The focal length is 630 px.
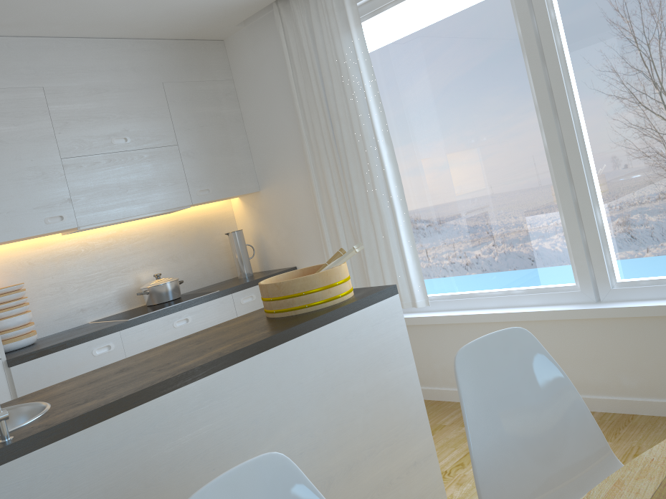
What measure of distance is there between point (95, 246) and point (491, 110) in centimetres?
267

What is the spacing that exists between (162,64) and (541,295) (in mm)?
2866

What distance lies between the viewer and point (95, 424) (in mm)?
1723

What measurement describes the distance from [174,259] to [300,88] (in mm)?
1543

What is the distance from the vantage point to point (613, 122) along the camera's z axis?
9.71ft

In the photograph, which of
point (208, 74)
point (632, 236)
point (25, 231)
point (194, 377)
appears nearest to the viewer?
point (194, 377)

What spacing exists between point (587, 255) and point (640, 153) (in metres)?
0.57

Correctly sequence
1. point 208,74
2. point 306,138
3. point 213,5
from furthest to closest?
1. point 208,74
2. point 306,138
3. point 213,5

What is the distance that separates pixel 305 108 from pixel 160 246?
4.76 ft

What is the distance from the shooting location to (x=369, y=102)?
12.3 ft

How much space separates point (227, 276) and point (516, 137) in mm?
2525

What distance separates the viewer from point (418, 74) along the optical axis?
12.0 ft

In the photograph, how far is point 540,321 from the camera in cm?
336

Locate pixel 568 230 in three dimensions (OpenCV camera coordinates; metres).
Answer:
(1.19, -0.10, 3.20)

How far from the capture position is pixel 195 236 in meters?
4.76

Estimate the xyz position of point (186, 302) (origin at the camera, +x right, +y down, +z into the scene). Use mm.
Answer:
(-912, 327, 3982)

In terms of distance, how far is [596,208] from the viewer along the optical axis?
309 centimetres

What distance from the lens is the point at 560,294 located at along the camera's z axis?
10.9ft

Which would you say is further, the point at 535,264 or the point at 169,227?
the point at 169,227

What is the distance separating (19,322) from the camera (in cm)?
359

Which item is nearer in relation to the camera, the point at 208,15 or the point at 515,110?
the point at 515,110

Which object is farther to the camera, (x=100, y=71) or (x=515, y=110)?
(x=100, y=71)

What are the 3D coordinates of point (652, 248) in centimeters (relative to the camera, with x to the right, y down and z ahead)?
(150, -1, 297)
